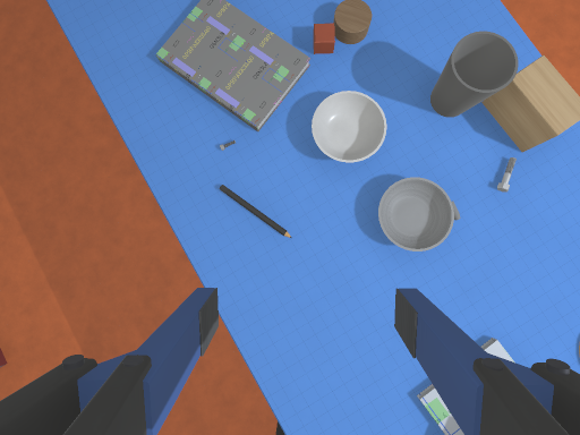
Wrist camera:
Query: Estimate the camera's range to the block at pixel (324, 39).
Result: approx. 17.7 inches
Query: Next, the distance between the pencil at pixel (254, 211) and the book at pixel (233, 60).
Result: approx. 8.2 inches
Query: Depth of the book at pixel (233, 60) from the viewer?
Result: approx. 18.1 inches
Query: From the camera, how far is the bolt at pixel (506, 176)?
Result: approx. 17.2 inches
